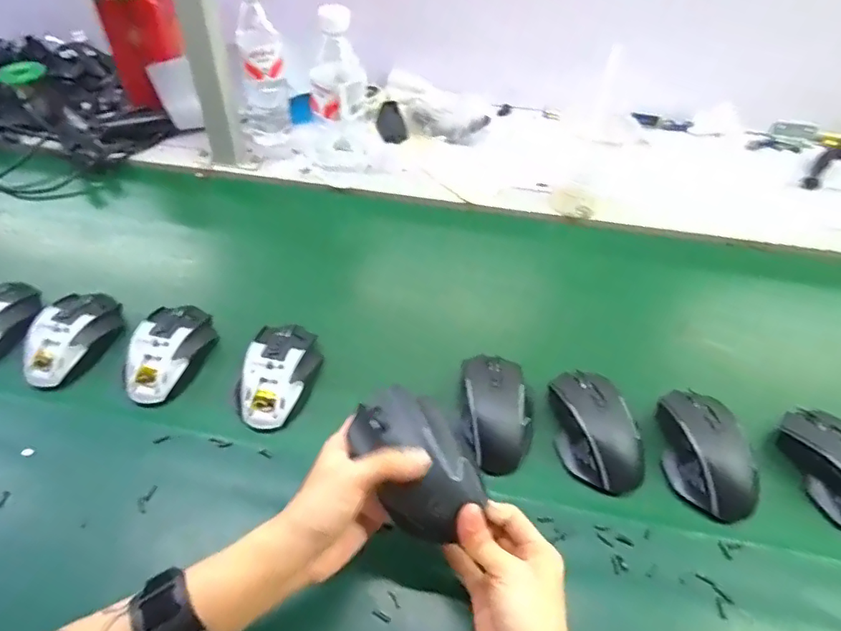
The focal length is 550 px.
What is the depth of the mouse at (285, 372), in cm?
53.9
